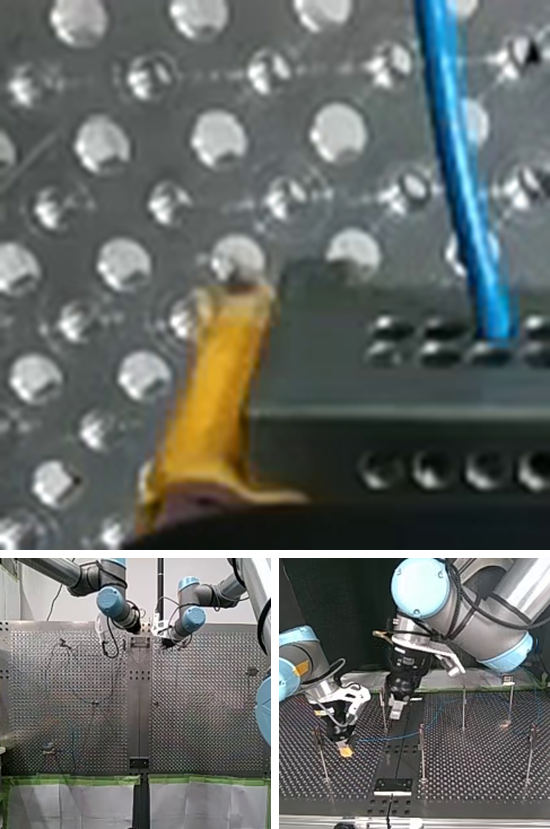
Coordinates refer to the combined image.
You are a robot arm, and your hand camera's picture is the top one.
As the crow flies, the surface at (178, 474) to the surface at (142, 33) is 15.6 cm.
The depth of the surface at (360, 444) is 11.0 cm.
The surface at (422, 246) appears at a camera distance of 25.5 cm.
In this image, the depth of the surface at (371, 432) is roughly 11.0 cm.
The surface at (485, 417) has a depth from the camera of 10.8 cm.
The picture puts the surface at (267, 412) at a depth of 11.1 cm.
